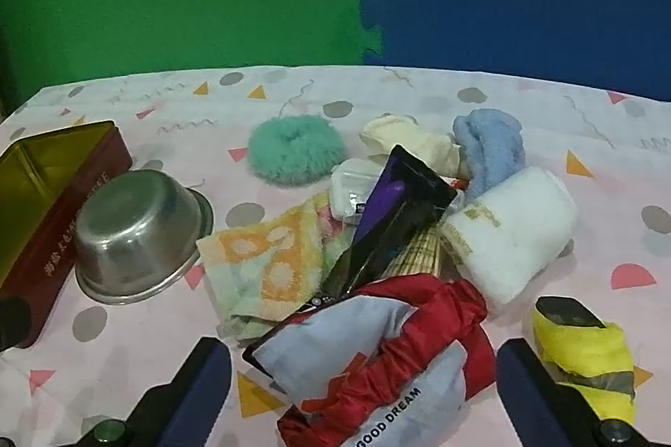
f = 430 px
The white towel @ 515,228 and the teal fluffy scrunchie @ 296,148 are one hundred ninety millimetres apart.
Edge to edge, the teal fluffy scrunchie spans eighty-one millimetres.
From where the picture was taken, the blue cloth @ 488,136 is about two hundred ninety-four millimetres away.
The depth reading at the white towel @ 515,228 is two hundred thirty-nine millimetres.
